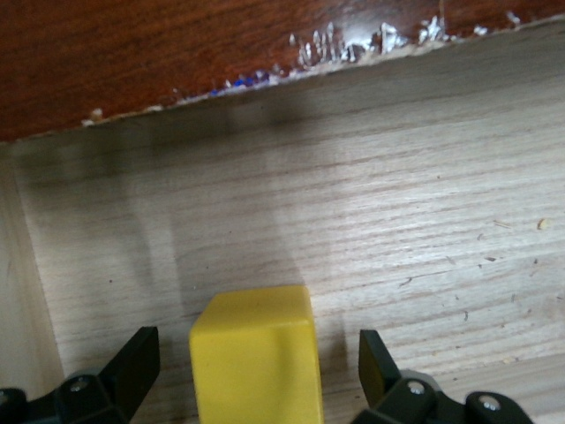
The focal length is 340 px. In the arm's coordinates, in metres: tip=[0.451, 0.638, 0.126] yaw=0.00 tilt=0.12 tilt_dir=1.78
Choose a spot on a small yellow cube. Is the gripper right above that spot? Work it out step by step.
Small yellow cube: pixel (255, 364)
Spot straight below the gripper: (262, 337)
Error right in the image ≈ 0.000 m
Error up in the image ≈ 0.002 m
Image right, in the arm's axes = (cos(yaw), sin(yaw)) = (cos(0.00), sin(0.00)) = (1.000, 0.000)
Image up, in the arm's axes = (-sin(yaw), cos(yaw)) = (0.000, 1.000)
Move = error right × image right + error up × image up = 0.000 × (1.000, 0.000) + 0.002 × (0.000, 1.000) = (0.000, 0.002) m
Target = tip + move = (0.451, 0.638) + (0.000, 0.002) = (0.451, 0.640) m
Distance to move = √(0.000² + 0.002²) = 0.002 m
Lined up (within 0.02 m)? 0.002 < 0.02, so yes
